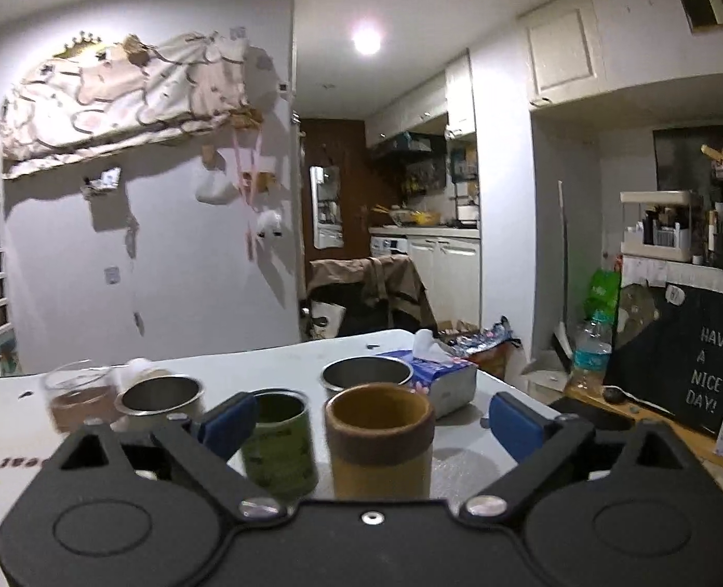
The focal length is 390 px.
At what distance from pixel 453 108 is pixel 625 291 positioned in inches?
55.40

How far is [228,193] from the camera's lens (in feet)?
3.89

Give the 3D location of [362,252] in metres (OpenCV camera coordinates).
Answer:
(0.011, -0.373, 3.500)

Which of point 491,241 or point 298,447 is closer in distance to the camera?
point 298,447

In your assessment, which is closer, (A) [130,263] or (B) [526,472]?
(B) [526,472]

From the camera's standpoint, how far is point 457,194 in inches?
111.35

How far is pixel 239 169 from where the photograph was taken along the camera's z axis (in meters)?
1.18

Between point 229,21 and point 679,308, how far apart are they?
188.5 centimetres

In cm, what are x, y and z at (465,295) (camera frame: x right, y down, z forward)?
(59.0, 1.1, 215.1)

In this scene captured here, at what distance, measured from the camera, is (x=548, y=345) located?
5.533 feet

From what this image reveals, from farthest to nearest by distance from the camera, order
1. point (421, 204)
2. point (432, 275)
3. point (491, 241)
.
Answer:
point (421, 204), point (432, 275), point (491, 241)

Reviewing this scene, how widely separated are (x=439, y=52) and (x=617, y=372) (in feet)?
6.12

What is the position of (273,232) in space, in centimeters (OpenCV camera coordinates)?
(-28.5, -19.7, 122.5)

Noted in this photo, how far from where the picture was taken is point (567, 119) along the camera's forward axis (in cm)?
144.3

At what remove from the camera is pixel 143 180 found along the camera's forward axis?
1080mm

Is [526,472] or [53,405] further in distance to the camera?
[53,405]

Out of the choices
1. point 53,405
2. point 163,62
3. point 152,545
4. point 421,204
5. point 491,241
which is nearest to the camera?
point 152,545

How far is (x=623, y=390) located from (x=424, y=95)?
215.8 cm

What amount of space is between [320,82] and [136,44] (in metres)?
1.59

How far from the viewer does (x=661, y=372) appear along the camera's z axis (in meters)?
1.08

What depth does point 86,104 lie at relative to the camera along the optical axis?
928mm

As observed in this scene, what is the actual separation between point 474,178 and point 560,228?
846 mm

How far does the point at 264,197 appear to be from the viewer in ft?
4.00
